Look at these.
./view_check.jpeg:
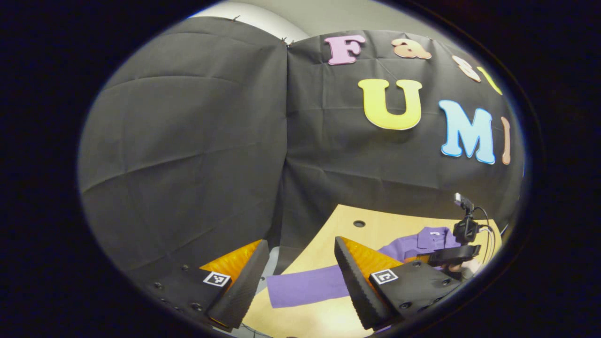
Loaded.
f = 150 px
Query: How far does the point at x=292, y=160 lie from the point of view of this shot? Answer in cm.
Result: About 106.3 cm.
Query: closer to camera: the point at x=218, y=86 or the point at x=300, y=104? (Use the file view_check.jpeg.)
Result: The point at x=218, y=86.
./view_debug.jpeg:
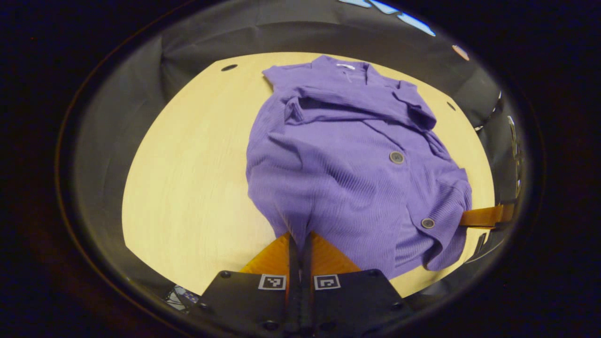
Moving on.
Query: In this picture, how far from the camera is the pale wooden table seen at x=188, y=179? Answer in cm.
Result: About 18.0 cm.
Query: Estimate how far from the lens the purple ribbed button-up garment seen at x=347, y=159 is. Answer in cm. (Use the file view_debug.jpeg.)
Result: About 18.4 cm.
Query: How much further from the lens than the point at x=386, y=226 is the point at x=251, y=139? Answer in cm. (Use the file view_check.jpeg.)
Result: About 26.3 cm.
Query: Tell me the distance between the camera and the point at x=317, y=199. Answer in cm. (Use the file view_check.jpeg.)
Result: About 98.3 cm.
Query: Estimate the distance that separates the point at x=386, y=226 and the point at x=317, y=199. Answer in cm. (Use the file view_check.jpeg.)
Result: About 52.7 cm.
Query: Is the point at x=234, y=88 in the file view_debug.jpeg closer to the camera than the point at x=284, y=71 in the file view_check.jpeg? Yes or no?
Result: Yes.
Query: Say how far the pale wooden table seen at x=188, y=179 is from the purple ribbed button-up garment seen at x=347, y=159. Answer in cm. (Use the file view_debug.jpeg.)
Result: About 23.4 cm.
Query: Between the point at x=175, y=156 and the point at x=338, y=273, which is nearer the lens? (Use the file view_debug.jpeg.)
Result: The point at x=338, y=273.
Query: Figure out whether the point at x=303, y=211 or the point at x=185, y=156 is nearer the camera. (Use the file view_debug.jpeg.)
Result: The point at x=303, y=211.
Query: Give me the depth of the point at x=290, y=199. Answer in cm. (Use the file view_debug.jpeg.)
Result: About 15.6 cm.
